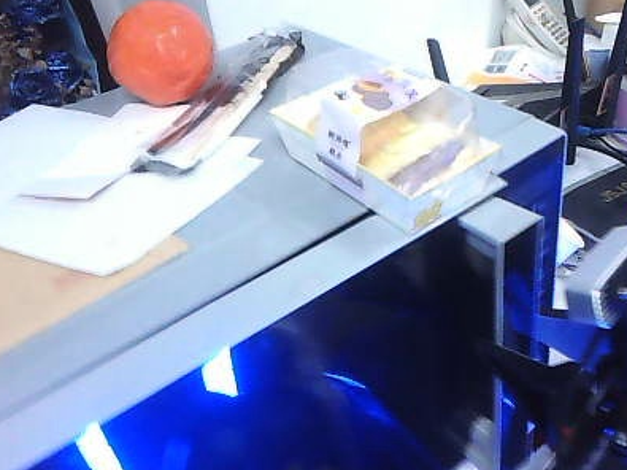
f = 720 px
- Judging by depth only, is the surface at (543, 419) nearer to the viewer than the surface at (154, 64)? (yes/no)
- Yes.
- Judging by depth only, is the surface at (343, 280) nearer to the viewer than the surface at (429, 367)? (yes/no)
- Yes.
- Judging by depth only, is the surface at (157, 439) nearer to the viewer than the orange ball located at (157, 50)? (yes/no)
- Yes.
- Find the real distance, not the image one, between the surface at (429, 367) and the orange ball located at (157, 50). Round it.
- ~12 inches.
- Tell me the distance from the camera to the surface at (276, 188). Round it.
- ~18 inches.
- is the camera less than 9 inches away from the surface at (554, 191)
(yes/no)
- No.
